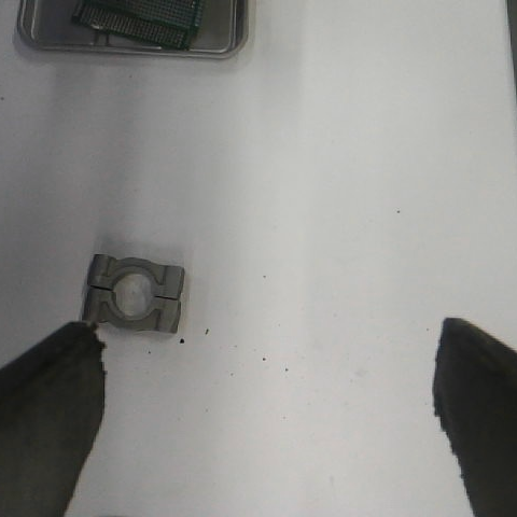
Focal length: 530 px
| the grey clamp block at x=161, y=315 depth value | 0.29m |
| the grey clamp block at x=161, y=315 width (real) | 0.05m |
